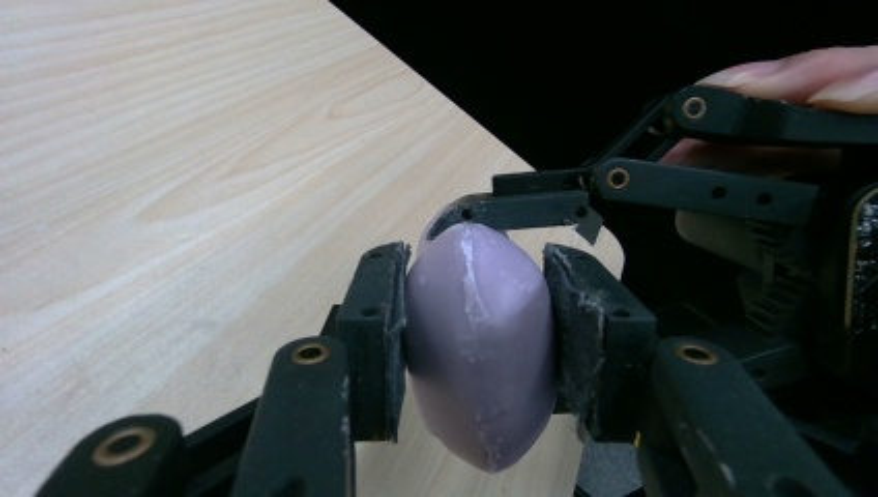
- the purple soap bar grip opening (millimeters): 28
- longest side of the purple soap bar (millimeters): 48
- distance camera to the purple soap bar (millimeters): 80
